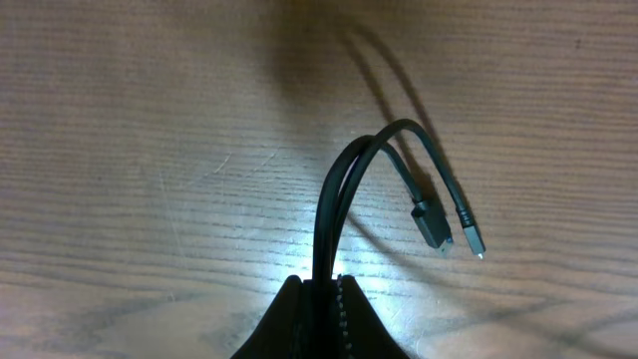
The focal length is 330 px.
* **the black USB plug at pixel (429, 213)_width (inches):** 0.6
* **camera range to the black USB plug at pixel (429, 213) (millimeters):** 175
